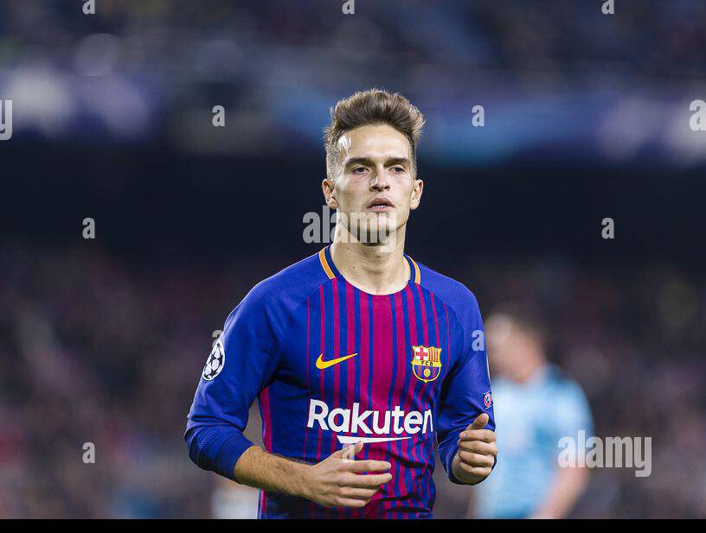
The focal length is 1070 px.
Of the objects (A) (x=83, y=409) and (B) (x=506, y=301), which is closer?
(A) (x=83, y=409)

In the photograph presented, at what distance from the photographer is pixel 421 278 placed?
11.7ft

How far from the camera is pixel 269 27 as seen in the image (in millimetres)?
12217

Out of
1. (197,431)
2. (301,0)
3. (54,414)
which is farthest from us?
(301,0)

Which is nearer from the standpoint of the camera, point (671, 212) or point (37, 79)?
point (37, 79)

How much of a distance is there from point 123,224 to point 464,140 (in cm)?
413

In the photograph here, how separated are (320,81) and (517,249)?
354 centimetres

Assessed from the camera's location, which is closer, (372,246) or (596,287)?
(372,246)

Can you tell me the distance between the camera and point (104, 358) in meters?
11.5

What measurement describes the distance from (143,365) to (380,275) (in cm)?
855

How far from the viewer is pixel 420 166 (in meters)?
12.3

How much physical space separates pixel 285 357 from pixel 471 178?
9.83m

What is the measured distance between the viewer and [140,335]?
39.5ft

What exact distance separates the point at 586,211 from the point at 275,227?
3894 mm

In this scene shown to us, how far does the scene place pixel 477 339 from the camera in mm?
3579

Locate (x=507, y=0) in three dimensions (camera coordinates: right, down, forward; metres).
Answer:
(2.00, -3.44, 13.79)

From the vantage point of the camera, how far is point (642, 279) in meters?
14.0

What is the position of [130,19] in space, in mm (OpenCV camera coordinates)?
(-2534, -2814, 12126)

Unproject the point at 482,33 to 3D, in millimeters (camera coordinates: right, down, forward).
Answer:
(1619, -2924, 13359)

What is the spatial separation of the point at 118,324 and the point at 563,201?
5567 millimetres

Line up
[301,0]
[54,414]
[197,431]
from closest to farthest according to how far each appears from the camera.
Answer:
1. [197,431]
2. [54,414]
3. [301,0]

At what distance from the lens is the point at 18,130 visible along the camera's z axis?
11.3m

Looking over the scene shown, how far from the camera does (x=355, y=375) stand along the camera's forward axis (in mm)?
3304
